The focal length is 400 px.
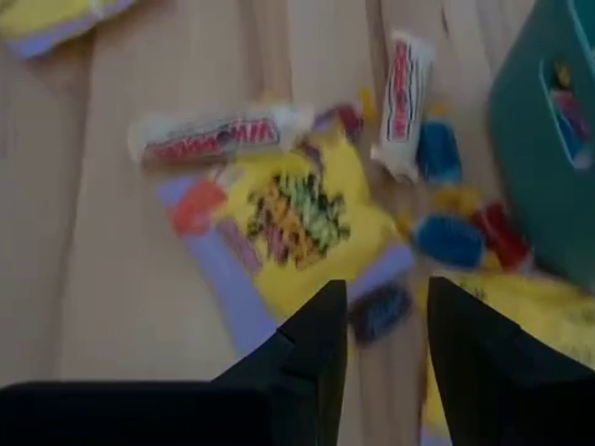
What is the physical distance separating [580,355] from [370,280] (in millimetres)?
93

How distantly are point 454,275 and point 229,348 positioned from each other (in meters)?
0.100

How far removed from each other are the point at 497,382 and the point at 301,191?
120mm

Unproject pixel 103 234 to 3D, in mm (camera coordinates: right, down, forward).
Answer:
(-78, 5, 174)

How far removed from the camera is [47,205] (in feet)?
0.577

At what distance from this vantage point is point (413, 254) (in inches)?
7.03

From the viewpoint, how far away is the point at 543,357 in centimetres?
6.0

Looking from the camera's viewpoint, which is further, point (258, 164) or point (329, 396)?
point (258, 164)

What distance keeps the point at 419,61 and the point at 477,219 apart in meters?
0.082

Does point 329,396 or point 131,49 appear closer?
point 329,396

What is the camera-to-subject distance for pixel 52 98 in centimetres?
19.2

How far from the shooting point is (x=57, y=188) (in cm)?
17.8

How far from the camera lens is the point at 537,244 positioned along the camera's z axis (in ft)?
0.564

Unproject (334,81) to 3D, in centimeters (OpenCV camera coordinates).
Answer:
(2.0, -7.2, 20.6)

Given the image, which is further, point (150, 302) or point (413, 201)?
point (413, 201)

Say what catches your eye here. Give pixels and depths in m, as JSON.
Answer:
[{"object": "yellow packet", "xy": [304, 224], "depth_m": 0.166}]

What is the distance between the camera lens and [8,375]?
15.5 cm

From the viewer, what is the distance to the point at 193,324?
0.539 ft
